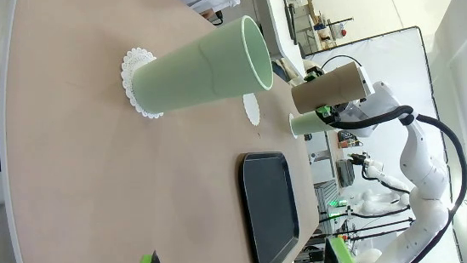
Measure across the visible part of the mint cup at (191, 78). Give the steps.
Real size ~ 17.5 cm
Edges: (135, 101), (267, 48)
Apparent size = sqrt((267 - 135)**2 + (101 - 48)**2) = 142 px
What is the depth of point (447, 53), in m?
3.278
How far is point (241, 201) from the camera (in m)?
0.586
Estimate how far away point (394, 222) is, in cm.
259.5
